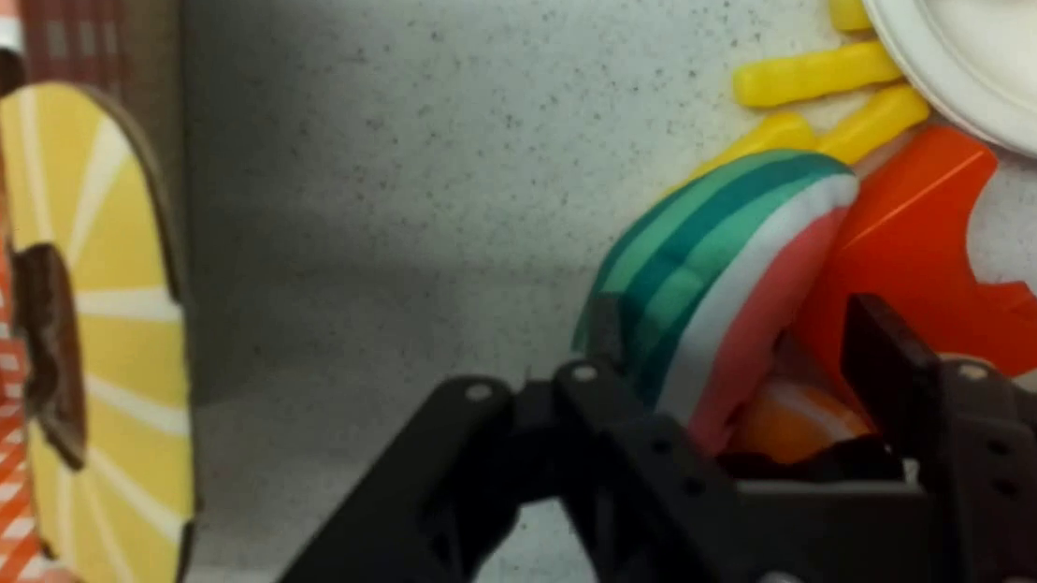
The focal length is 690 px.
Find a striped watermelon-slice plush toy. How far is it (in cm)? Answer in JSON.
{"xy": [719, 255], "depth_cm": 15.4}
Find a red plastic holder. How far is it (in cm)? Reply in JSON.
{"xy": [916, 255], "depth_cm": 17.4}
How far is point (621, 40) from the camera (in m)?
0.195
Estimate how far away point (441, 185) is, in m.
0.203
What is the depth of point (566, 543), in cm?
23.9
